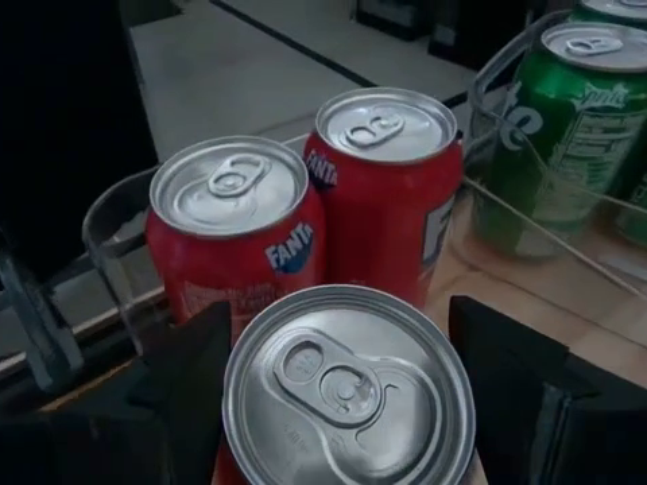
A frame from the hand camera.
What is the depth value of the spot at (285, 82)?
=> 2.28 m
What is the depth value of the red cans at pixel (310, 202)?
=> 0.15 m
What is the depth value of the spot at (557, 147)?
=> 0.23 m
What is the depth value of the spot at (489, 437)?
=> 0.08 m
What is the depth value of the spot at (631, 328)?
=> 0.26 m
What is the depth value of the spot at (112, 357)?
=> 0.23 m
